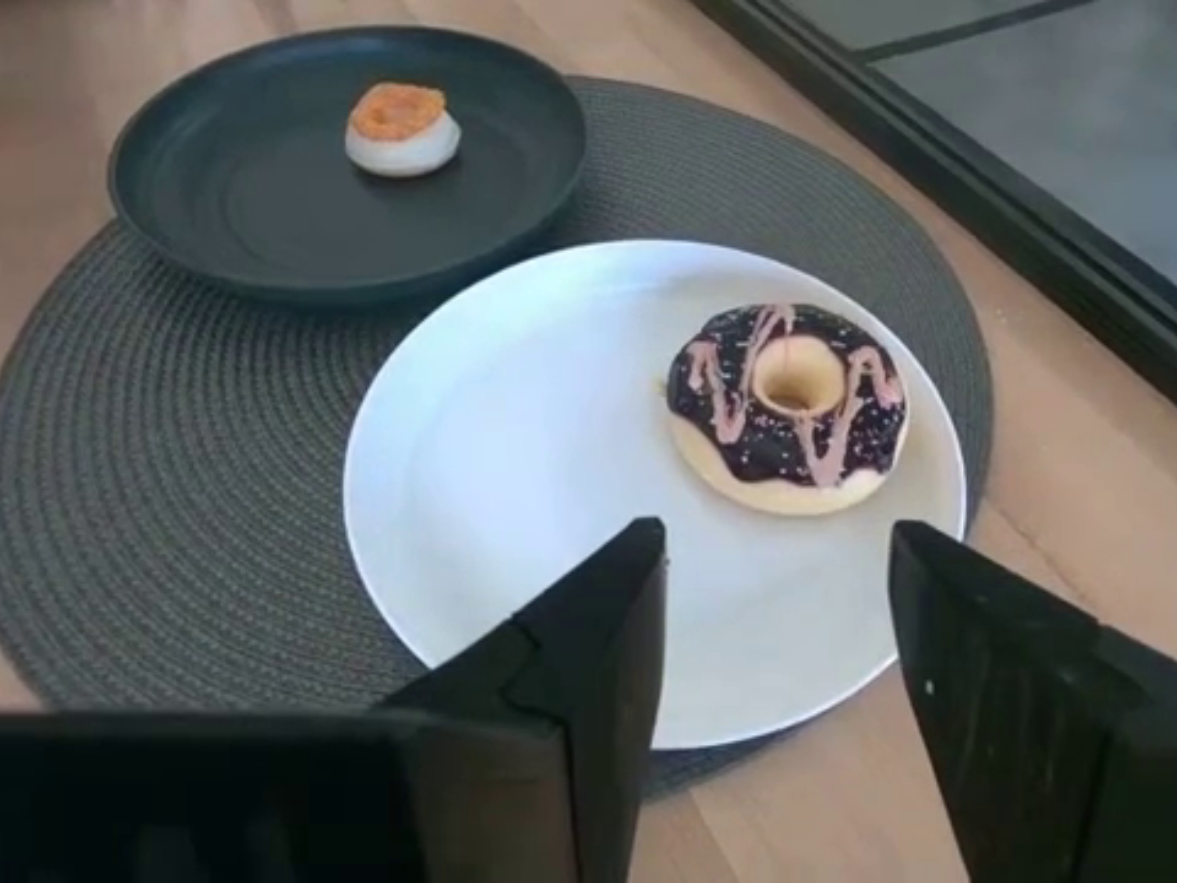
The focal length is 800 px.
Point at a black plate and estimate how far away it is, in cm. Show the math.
Pixel: (239, 182)
Edges: (109, 166), (579, 166)
Span in the image = 579 - 109 = 470 px
Actual span ≈ 18.4 cm
Distance = focal length * actual span / span in the image = 800 * 18.4 / 470 = 31.3 cm
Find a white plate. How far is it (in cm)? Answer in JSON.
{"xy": [506, 491], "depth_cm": 25.6}
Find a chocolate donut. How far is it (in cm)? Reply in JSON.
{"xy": [785, 403], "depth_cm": 26.9}
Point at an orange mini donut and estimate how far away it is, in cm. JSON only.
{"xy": [398, 128], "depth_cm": 33.9}
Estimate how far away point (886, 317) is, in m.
0.32
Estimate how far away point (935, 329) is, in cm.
31.6
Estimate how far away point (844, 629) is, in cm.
22.7
